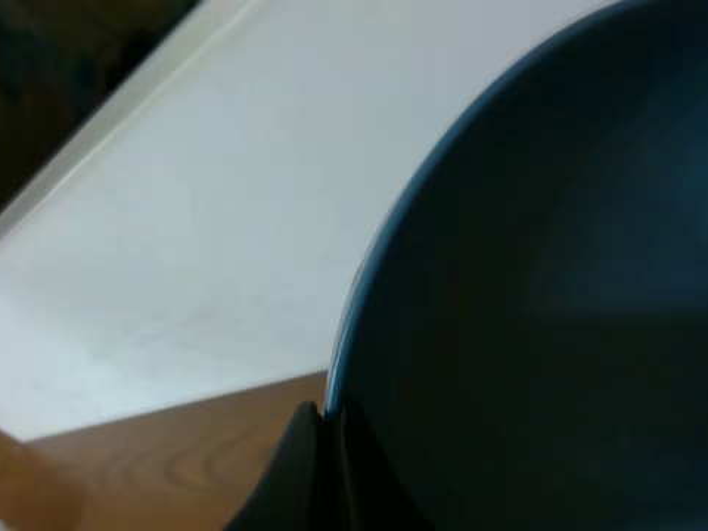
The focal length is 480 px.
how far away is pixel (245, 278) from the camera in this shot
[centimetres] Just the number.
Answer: 50.0
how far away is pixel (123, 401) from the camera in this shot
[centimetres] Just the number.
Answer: 79.9
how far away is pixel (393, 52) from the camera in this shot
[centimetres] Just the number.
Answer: 31.5
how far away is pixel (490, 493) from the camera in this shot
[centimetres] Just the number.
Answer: 12.0
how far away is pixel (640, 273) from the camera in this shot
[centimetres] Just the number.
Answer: 13.3
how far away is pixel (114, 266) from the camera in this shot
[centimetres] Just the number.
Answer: 53.0
